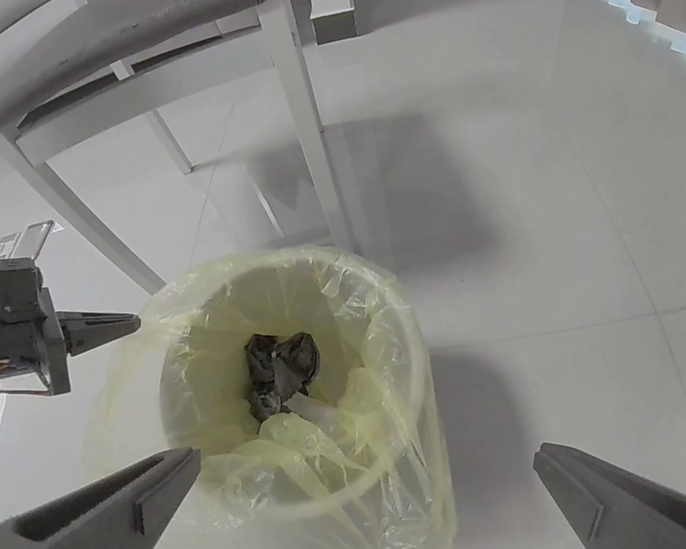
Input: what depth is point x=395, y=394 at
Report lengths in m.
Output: 0.255
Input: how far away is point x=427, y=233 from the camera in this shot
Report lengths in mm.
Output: 615
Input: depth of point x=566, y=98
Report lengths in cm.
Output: 74.6
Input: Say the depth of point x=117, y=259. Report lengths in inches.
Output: 20.2
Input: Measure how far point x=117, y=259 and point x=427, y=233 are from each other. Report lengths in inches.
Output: 19.9
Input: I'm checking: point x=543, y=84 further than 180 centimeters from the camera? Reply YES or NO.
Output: NO
